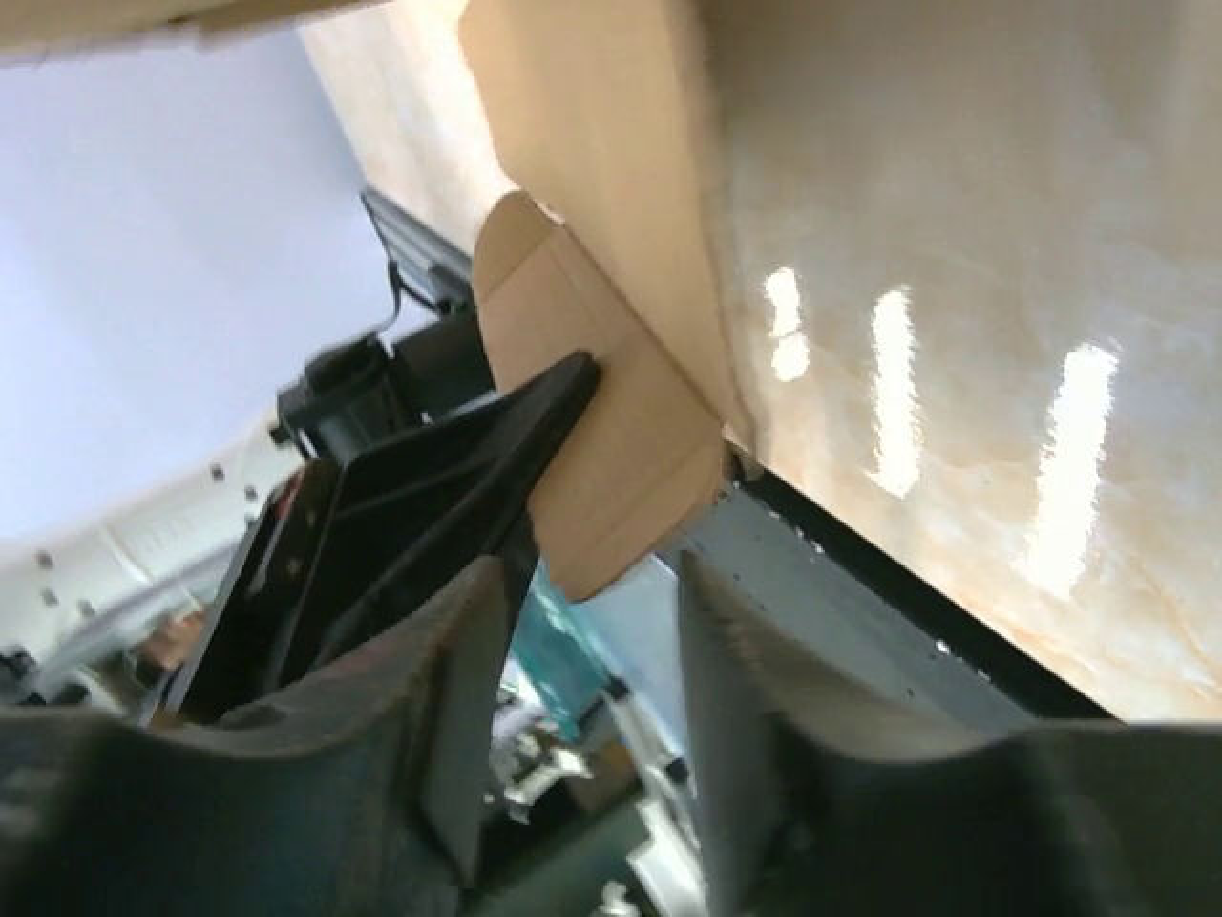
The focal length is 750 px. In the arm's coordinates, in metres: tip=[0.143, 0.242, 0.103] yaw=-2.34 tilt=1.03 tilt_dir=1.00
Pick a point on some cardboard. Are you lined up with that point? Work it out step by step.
Cardboard: at (634, 472)
Where the gripper would land if lowered straight down: (604, 559)
Offset right in the image ≈ -0.013 m, ignoring height (the point only appears right of the landing spot because of the viewpoint)
Offset up in the image ≈ 0.002 m
Image right, in the arm's axes = (cos(yaw), sin(yaw)) = (cos(-2.34), sin(-2.34)) = (-0.696, -0.718)
Image up, in the arm's axes = (-sin(yaw), cos(yaw)) = (0.718, -0.696)
Move = offset right * image right + offset up * image up = -0.013 * (-0.696, -0.718) + 0.002 * (0.718, -0.696) = (0.010, 0.008) m
Goal = tip + move = (0.143, 0.242) + (0.010, 0.008) = (0.153, 0.250) m
Distance to move = sqrt(0.010^2 + 0.008^2) = 0.013 m
Lined up (within 0.02 m)? 0.013 < 0.02, so yes
